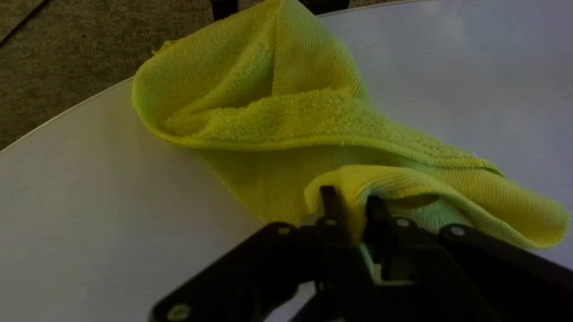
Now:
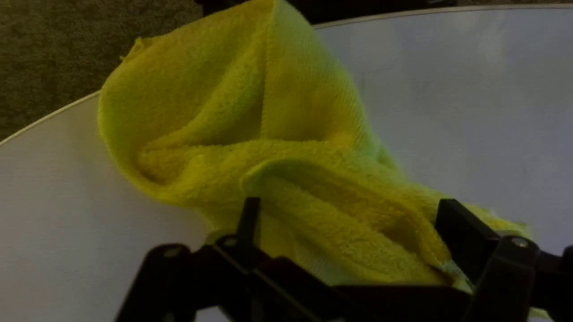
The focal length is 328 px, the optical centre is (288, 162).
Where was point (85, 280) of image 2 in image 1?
[104, 254]
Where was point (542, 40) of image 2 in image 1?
[494, 18]
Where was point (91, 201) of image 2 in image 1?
[119, 173]
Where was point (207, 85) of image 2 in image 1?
[227, 63]
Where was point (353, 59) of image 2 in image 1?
[345, 40]
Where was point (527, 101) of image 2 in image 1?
[490, 66]
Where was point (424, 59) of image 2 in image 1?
[403, 37]
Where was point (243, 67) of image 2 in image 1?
[257, 46]
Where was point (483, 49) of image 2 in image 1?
[448, 27]
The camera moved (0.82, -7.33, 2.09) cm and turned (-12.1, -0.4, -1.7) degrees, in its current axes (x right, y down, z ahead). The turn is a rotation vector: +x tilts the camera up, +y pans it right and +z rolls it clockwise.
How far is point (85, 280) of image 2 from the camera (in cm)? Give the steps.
Match in image 1: (104, 254)
Lens distortion: small
Corrected for the turn = (104, 254) rotated by (12.1, 0.4, 1.7) degrees = (112, 177)
Disparity in y = 177 - 280 = -103 px
Pixels from centre = 177 - 162 = 15 px
Depth = (focal length × move down - pixels from centre × move ahead) / disparity = (328 × (-7.33) - 15 × 2.09) / (-103) = (-2404.24 - 31.35) / (-103) = -2435.59 / (-103) = 23.6 cm
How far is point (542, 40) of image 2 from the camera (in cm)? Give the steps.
Match in image 1: (494, 18)
Lens distortion: small
Corrected for the turn = (494, 18) rotated by (12.1, 0.4, 1.7) degrees = (530, -68)
Disparity in y = -68 - 40 = -108 px
Pixels from centre = -68 - 162 = -230 px
Depth = (focal length × move down - pixels from centre × move ahead) / disparity = (328 × (-7.33) - (-230) × 2.09) / (-108) = (-2404.24 - (-480.7)) / (-108) = -1923.54 / (-108) = 17.8 cm
